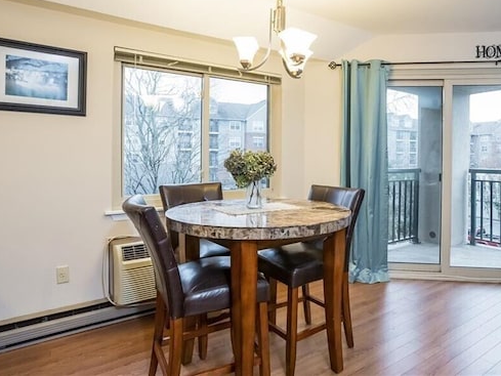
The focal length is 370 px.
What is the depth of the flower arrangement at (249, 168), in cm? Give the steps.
Edges: (223, 165), (276, 165)
Actual size ≈ 29.3 cm
Apparent size = 276 − 223 = 53 px
Distance = focal length × actual size ÷ apparent size = 370 × 29.3 ÷ 53 = 204.5 cm
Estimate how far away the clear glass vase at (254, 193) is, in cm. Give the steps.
Edges: (254, 181), (254, 209)
Actual size ≈ 16.6 cm
Apparent size = 209 − 181 = 28 px
Distance = focal length × actual size ÷ apparent size = 370 × 16.6 ÷ 28 = 219.4 cm
